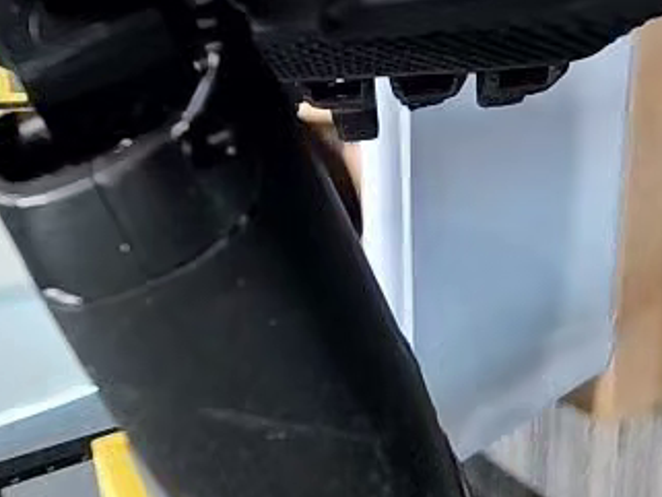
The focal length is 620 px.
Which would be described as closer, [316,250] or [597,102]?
[316,250]

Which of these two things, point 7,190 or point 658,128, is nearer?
point 7,190

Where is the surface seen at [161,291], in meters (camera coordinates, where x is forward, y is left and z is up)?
(0.064, 0.017, -0.004)

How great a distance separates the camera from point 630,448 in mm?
839

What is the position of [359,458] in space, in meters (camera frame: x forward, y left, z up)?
(0.076, -0.003, -0.025)

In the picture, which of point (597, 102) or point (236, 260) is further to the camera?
point (597, 102)

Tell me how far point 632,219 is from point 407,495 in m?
0.606

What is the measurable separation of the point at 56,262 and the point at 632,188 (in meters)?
0.629

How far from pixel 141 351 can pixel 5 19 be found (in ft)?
0.116

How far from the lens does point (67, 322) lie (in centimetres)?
6.6

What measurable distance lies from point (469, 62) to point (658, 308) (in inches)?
26.82

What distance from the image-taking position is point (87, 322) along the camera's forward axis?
0.214 ft

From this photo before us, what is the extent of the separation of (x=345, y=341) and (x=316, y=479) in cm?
1.8

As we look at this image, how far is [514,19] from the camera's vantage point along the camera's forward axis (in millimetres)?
66

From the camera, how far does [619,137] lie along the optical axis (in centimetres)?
57.7

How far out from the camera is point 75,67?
6.0 cm

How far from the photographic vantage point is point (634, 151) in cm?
58.9

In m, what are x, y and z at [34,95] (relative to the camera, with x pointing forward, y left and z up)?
(0.062, 0.029, 0.015)

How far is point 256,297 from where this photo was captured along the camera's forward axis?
0.067 meters

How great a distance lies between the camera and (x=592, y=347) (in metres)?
0.640
